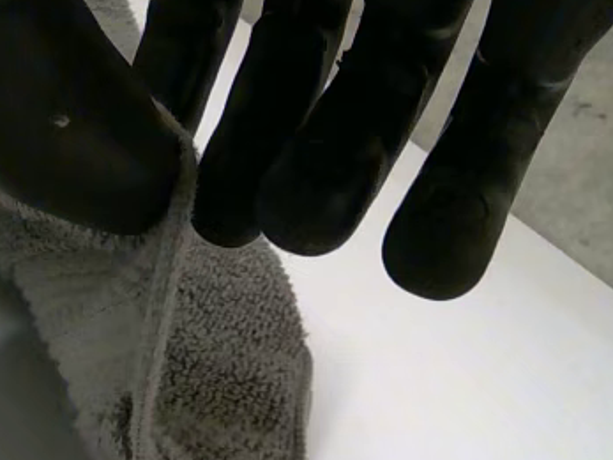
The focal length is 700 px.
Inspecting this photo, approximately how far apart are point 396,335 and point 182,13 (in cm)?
21.1

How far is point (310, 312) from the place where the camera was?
29.2 centimetres

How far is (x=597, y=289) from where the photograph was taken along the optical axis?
2.012 ft

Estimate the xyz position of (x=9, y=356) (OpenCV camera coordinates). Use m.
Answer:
(-0.076, 0.032, 0.168)

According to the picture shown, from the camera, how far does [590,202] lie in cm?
66.1

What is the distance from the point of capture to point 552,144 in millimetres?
656

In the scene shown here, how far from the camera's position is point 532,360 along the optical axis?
39.9 centimetres

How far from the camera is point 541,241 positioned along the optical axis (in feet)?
2.07

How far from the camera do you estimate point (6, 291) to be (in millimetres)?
183

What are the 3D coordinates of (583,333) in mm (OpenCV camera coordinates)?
(187, 71, 494)

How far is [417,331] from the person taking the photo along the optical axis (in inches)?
13.31

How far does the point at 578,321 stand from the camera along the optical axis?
50.7 cm

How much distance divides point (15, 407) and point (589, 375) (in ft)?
1.22

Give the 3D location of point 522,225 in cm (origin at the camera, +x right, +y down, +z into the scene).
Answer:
(18.9, -0.2, 65.0)

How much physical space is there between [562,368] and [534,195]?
0.28 metres
